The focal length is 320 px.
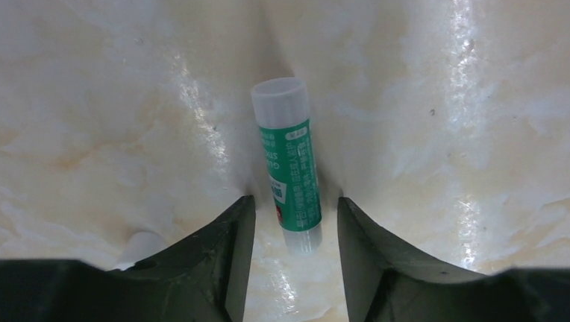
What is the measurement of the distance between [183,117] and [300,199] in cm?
5.7

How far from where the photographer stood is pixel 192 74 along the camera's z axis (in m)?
0.122

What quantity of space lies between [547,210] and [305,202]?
12.0 centimetres

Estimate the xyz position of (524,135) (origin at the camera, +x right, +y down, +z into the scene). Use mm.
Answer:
(99, -11, 130)

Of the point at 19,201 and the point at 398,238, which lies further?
the point at 19,201

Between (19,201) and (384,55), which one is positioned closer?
(384,55)

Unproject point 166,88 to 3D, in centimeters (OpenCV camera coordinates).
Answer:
(-4.6, -2.8, 12.5)

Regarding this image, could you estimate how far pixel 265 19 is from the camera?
0.366 ft

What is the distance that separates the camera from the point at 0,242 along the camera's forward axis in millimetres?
169

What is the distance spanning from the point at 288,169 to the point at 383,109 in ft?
0.148

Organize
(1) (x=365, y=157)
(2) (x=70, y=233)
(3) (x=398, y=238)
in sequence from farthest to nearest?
(2) (x=70, y=233), (1) (x=365, y=157), (3) (x=398, y=238)

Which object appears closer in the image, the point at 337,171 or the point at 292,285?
the point at 337,171

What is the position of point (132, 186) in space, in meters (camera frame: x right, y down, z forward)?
(-0.070, 0.012, 0.149)

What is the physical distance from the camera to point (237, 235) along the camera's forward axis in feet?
0.341

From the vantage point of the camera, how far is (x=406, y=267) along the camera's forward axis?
0.070 m

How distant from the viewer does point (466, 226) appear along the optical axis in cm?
15.5

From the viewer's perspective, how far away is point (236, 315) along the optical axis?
0.106 metres

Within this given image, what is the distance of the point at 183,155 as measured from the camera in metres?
0.139

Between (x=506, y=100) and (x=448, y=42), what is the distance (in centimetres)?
3.6

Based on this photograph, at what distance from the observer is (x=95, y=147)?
139 millimetres

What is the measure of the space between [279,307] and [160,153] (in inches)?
4.53

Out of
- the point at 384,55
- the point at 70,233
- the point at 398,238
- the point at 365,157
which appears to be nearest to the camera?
the point at 398,238

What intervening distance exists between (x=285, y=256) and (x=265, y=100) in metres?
0.093
